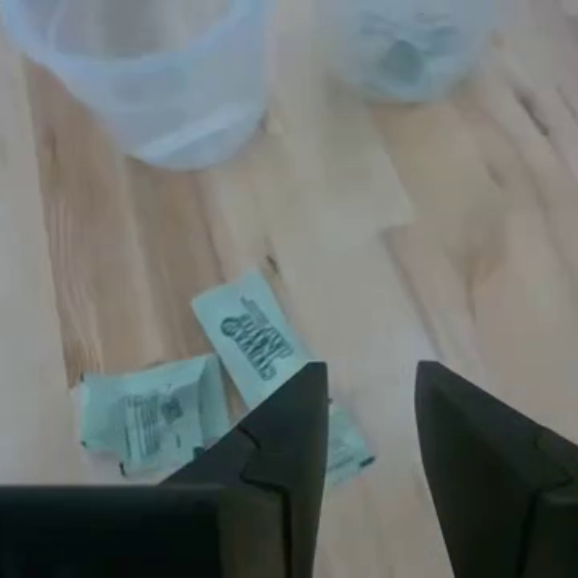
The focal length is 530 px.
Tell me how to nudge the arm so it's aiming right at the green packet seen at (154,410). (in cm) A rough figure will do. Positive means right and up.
(-8, -7)
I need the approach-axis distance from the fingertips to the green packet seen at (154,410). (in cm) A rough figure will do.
9
